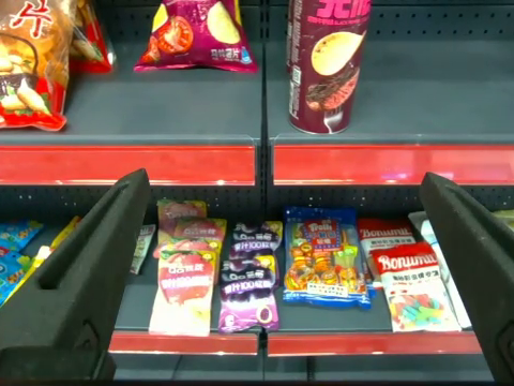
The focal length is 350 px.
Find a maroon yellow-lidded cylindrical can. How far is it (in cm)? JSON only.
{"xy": [329, 20], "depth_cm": 28.5}
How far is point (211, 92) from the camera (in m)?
0.43
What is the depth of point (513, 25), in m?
0.55
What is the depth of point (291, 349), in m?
0.63
